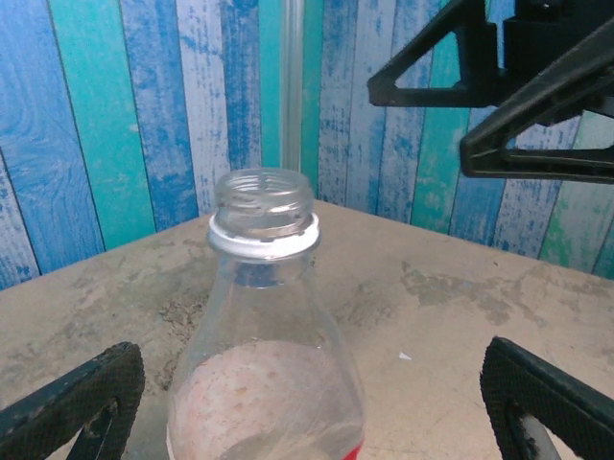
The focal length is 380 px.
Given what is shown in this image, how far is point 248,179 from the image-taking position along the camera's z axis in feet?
0.336

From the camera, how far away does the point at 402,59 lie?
0.676 feet

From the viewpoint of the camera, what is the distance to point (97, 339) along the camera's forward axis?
40.8 cm

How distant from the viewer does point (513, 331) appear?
44.3cm

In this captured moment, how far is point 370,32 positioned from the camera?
2.350 feet

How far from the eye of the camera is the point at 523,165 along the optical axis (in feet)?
0.430

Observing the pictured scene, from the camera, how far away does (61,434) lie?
0.065 metres

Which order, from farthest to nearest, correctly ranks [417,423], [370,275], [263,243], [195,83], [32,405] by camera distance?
[195,83]
[370,275]
[417,423]
[263,243]
[32,405]

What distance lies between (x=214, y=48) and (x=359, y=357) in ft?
1.952

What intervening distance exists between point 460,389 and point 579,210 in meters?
0.425

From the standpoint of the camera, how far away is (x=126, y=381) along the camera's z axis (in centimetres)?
8.6

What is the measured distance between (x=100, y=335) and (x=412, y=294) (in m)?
0.386

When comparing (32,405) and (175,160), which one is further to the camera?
(175,160)

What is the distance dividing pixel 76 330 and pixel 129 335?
6.5 cm

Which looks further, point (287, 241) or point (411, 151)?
point (411, 151)

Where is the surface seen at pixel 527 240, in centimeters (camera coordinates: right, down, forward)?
(39.2, 1.7, 66.8)

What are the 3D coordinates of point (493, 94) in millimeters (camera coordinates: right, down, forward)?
(113, -84, 228)

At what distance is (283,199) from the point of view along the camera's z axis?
3.68 inches

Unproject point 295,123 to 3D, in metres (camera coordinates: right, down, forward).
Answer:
(-0.032, -0.250, 0.871)

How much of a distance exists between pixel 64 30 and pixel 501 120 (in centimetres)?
58.1

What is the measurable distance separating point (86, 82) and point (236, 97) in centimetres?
28.9

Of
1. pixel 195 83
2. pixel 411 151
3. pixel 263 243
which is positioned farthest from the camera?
pixel 411 151

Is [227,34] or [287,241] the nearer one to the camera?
[287,241]
